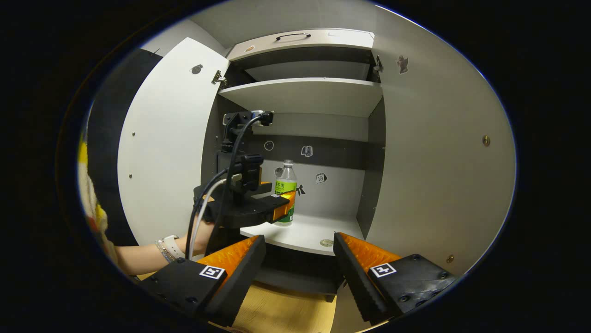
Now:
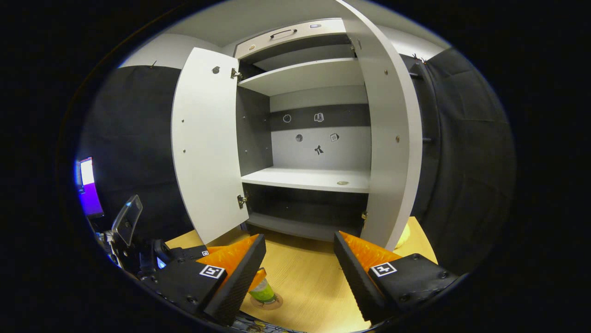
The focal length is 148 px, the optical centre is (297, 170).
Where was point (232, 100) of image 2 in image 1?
[207, 111]
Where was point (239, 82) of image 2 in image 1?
[221, 90]
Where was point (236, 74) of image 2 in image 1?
[220, 79]
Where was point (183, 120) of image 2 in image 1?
[134, 132]
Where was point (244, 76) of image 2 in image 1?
[229, 83]
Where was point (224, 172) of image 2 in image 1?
[180, 206]
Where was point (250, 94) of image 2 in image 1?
[230, 107]
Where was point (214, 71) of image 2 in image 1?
[194, 70]
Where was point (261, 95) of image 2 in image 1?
[243, 111]
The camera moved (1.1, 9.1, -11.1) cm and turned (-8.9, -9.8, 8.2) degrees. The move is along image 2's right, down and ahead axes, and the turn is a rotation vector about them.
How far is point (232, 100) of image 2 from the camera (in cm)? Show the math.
In image 1: (207, 111)
Lens distortion: too large to triangulate
Estimated depth ≈ 46.8 cm
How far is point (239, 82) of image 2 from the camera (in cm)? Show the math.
In image 1: (221, 90)
Lens distortion: too large to triangulate
Estimated depth ≈ 47.8 cm
